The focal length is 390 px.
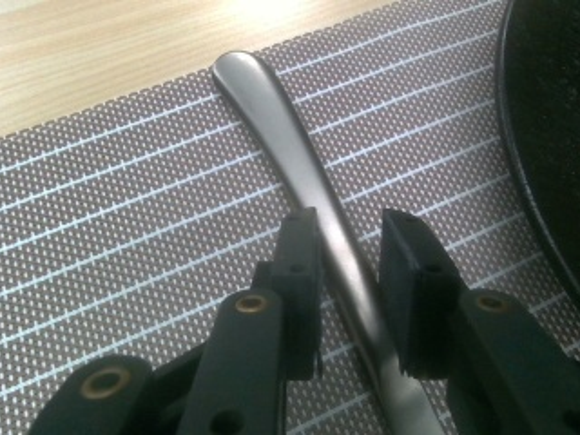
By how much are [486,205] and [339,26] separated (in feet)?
0.264

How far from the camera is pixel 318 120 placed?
0.127m

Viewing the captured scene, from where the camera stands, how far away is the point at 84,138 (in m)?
0.126

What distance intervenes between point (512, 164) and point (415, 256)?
0.140ft

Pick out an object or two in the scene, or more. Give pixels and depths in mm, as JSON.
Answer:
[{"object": "metal utensil handle", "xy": [290, 144], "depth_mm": 120}, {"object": "striped placemat", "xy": [109, 236], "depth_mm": 116}]

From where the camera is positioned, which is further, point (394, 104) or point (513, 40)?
point (394, 104)

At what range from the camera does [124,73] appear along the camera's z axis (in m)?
0.160

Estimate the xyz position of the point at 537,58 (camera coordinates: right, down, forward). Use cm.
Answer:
(7.2, -4.6, 10.9)

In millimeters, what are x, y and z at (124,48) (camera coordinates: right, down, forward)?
(-68, -70, 165)

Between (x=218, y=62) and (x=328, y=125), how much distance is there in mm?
42

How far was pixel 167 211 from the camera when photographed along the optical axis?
0.118 metres

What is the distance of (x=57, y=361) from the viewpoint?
0.105m

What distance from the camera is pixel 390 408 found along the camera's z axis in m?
0.085

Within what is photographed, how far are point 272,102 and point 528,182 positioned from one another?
2.99 inches

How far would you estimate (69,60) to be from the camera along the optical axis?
6.43 inches

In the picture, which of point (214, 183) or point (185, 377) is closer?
point (185, 377)

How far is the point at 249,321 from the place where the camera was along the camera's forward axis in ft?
0.208

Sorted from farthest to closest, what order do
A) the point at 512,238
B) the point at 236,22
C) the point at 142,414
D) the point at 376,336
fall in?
the point at 236,22 → the point at 512,238 → the point at 376,336 → the point at 142,414
